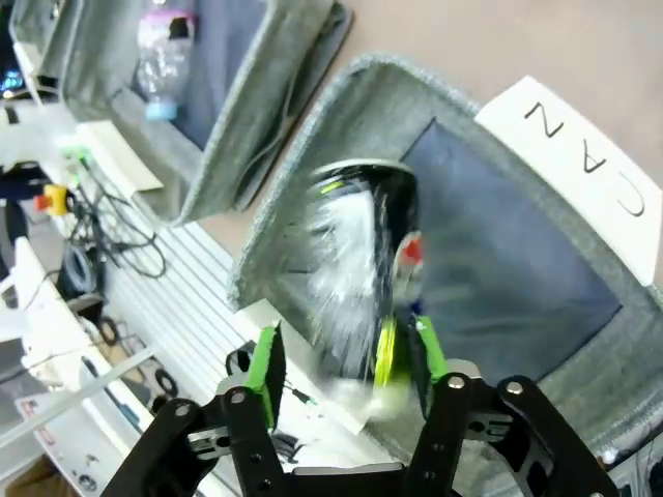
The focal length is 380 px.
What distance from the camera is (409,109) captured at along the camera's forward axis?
23.7 centimetres

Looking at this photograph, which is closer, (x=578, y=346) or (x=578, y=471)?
(x=578, y=471)

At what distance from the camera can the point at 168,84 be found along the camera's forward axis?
0.323 metres

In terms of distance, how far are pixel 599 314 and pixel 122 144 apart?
441 millimetres

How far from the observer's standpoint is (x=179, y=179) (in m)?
0.329

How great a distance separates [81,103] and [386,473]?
46.0 centimetres

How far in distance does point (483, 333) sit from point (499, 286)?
42 mm

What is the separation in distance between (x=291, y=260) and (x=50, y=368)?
3.046 ft

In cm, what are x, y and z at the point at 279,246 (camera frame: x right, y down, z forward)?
(-3.4, -0.9, 28.0)

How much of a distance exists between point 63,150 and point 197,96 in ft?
1.448

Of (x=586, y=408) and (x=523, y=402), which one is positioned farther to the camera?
(x=586, y=408)

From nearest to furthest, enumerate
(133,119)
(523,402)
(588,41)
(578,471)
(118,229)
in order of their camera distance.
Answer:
(578,471) < (523,402) < (588,41) < (133,119) < (118,229)

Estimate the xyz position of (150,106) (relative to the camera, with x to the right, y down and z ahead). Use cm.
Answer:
(-17.5, -15.4, 33.1)

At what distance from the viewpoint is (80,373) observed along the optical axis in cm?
75.5

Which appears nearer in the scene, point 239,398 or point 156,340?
point 239,398

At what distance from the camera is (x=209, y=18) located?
11.59 inches

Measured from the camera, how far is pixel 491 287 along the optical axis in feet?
0.853

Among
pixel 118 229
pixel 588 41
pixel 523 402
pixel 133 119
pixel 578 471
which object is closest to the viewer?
pixel 578 471

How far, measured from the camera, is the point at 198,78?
322 mm

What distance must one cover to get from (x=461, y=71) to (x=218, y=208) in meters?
0.223

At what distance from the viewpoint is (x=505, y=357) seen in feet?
0.872

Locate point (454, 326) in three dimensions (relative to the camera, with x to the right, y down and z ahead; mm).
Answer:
(101, 53, 283)

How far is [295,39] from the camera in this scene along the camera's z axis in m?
0.226
